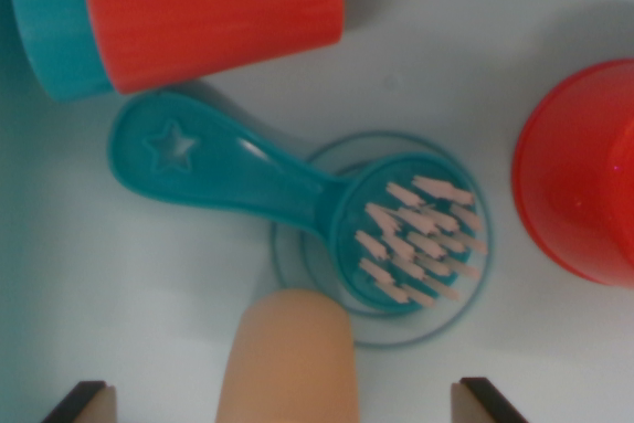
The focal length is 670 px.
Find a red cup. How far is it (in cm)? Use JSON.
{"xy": [573, 158], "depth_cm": 15.1}
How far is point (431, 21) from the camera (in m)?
0.18
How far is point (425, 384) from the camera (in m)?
0.18
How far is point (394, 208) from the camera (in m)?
0.16
